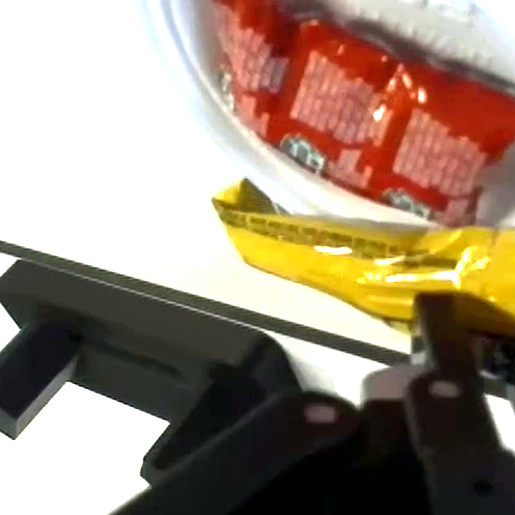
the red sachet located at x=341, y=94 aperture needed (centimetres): 2.3
